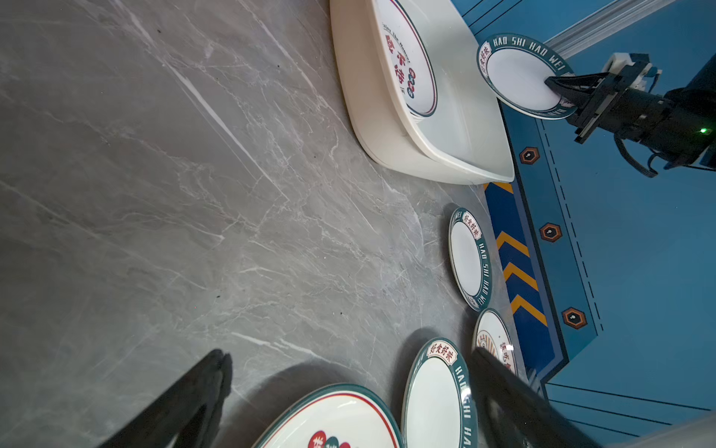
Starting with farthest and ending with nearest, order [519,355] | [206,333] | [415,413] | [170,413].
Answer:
[519,355] > [415,413] > [206,333] > [170,413]

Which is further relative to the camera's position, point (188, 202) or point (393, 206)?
point (393, 206)

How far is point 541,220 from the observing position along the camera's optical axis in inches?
25.84

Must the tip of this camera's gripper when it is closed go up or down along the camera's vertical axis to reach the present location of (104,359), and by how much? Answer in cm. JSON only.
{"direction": "down", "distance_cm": 2.1}

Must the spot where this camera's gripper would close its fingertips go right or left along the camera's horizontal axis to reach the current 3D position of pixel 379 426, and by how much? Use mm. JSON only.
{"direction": "right", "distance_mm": 29}

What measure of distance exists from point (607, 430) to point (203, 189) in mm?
912

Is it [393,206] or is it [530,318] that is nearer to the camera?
[393,206]

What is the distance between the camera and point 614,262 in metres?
0.56

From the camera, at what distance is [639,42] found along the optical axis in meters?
0.54

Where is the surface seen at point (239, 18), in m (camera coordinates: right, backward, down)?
(-0.108, -0.246, -0.185)

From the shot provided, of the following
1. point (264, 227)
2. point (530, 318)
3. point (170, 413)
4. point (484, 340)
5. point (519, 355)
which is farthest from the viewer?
point (530, 318)

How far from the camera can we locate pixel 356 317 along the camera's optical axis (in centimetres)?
26.9

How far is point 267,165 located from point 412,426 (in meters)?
0.32

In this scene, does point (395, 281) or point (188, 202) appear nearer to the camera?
point (188, 202)

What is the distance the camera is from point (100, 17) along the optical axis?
170 mm

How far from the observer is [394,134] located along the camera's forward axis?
27.9cm

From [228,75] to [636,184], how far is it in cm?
80.0

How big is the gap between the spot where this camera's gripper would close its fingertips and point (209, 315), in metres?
0.13

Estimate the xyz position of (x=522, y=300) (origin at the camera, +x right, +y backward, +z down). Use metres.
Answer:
(0.471, -0.681, 0.204)

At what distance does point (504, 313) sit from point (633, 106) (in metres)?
0.42

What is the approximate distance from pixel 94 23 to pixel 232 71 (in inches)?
3.50

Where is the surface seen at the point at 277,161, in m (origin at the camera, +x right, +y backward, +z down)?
(-0.070, -0.242, -0.053)

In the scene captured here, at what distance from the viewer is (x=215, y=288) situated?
0.599ft

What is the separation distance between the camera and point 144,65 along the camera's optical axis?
182 mm

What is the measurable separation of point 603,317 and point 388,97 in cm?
70.6

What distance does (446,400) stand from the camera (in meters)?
0.35

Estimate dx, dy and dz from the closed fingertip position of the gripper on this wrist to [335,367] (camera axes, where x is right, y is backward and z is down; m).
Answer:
(-0.012, -0.144, 0.080)
